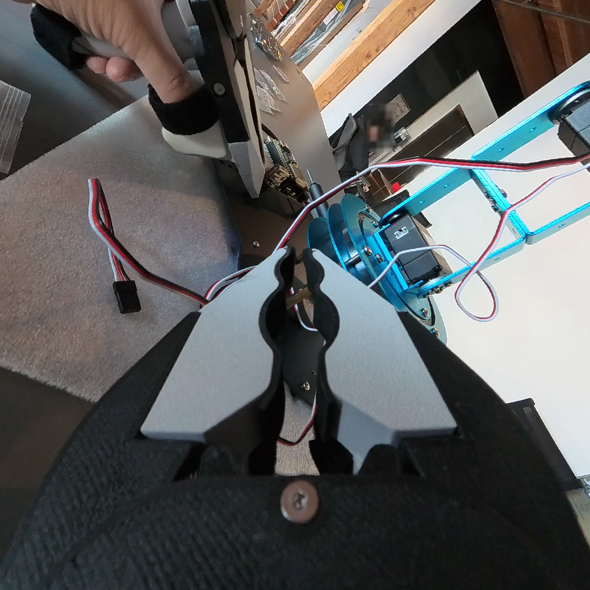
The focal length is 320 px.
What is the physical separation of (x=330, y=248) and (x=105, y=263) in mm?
114

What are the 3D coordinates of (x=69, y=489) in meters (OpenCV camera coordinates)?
(-0.039, 0.033, 0.059)

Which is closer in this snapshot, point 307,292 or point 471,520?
point 471,520

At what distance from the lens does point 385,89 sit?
4.73 metres

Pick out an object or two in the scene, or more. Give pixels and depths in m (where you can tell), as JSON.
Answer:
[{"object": "turntable", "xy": [354, 255], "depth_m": 0.172}, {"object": "red-white-black servo cable", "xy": [342, 185]}]

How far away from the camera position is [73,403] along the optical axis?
112 millimetres

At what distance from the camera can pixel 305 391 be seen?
0.19m

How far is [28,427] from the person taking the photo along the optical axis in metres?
0.10

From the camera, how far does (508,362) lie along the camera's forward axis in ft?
6.74

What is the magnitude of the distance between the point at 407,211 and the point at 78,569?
0.20 metres

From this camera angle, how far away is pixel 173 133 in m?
0.20

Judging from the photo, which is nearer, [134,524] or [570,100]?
[134,524]

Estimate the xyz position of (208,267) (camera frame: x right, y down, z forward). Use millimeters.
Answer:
(-51, -18, 192)

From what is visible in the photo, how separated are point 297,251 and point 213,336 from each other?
0.20 m

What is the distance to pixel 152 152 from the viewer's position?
8.05 inches

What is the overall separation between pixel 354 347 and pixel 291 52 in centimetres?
529.3

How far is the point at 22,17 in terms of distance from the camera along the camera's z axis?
18.3 centimetres
